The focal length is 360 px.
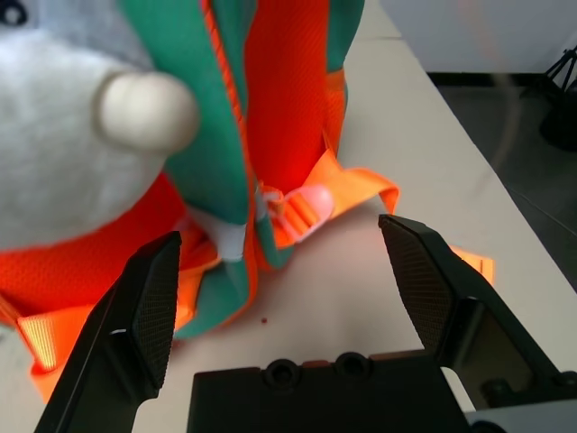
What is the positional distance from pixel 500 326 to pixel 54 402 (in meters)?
0.092

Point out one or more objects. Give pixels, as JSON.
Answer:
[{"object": "orange straps", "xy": [310, 203]}]

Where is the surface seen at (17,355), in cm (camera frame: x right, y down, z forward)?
(-17.4, 9.1, 22.9)

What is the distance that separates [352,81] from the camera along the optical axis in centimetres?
41.1

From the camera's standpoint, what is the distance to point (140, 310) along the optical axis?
0.094 m

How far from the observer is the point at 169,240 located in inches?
4.82

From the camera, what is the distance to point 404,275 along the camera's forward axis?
11.5cm

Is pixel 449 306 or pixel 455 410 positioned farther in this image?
pixel 449 306

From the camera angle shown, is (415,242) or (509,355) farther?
(415,242)

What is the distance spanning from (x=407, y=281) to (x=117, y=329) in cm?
8.4

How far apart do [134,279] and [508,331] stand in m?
0.094

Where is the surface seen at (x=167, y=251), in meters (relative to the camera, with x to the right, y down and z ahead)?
(-0.038, 0.012, 0.117)

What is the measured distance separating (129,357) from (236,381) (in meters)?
0.042

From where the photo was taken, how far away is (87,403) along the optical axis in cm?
7.4

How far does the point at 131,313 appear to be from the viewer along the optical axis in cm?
9.1

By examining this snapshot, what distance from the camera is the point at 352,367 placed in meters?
0.066

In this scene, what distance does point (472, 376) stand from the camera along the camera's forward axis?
0.085m
